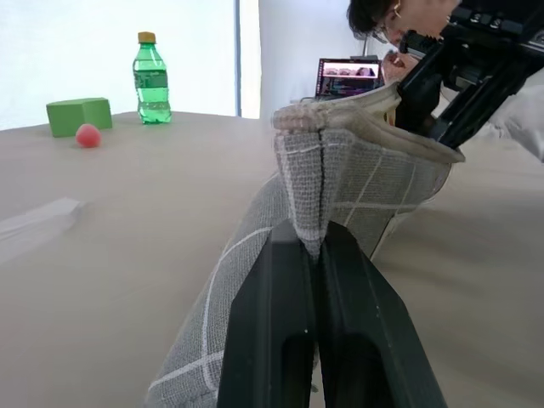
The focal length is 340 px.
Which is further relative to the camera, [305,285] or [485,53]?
[485,53]

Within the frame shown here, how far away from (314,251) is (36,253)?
21.9 centimetres

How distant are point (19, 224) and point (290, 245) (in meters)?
0.273

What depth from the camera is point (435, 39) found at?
8.05 inches

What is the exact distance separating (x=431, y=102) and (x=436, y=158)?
5.5cm

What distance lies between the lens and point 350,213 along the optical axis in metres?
0.118

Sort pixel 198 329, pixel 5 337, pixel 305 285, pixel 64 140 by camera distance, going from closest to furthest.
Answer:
pixel 305 285
pixel 198 329
pixel 5 337
pixel 64 140

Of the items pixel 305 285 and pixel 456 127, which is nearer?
pixel 305 285

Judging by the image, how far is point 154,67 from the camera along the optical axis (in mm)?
616

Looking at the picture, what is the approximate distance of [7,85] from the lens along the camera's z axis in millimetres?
723

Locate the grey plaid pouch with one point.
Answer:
[340, 183]

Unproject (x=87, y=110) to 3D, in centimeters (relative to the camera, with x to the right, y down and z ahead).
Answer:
(-35.0, -17.9, 62.3)

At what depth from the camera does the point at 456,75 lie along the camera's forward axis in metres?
0.192

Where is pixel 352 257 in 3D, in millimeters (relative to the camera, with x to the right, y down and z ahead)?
(16, 11, 69)

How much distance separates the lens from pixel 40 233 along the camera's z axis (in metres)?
0.242

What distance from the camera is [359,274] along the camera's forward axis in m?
0.066

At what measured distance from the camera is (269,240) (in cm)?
7.6

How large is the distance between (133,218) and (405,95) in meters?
0.211
